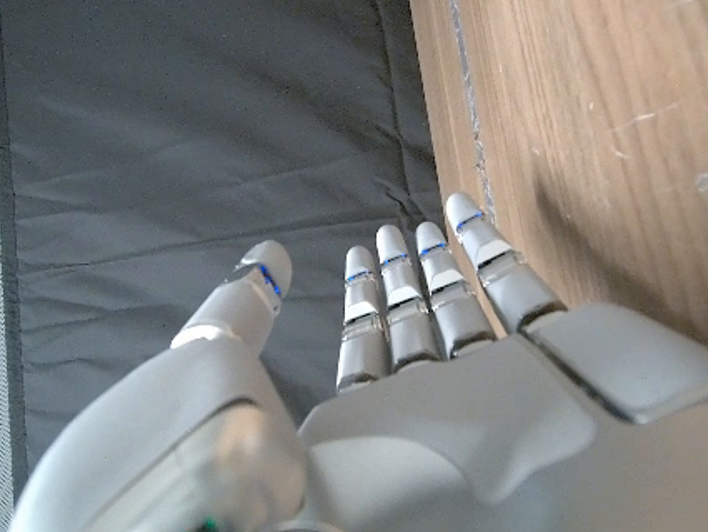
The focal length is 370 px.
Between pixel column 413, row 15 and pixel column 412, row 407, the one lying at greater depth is pixel column 413, row 15.
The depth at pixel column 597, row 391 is 5.8 centimetres.
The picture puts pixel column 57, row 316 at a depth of 71.6 centimetres.
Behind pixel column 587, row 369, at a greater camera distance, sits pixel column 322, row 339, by 54.2 centimetres.
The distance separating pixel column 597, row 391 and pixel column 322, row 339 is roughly 56.0 centimetres.
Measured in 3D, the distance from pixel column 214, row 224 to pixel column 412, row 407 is 65.3 centimetres.
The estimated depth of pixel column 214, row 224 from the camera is 65.8 centimetres.
